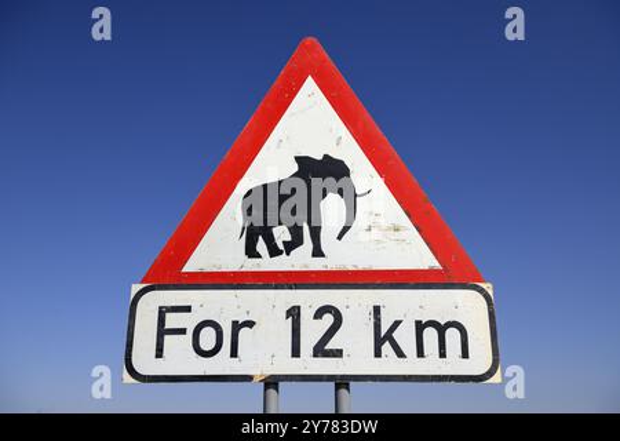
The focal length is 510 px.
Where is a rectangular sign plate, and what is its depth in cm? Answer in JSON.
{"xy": [312, 334], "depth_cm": 173.3}
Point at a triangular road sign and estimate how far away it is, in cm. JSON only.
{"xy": [313, 149], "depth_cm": 196.6}
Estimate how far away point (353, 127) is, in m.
2.01
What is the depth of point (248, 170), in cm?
197.0
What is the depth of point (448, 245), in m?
1.83
